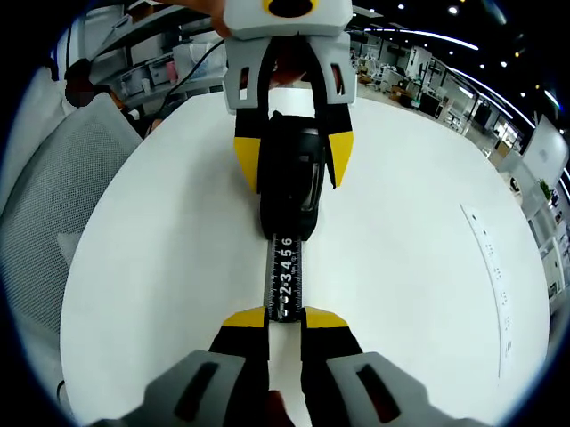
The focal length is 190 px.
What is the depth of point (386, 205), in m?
0.20
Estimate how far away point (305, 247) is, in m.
0.16
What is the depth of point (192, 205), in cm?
18.0
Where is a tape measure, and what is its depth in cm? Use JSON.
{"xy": [283, 304], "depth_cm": 11.8}
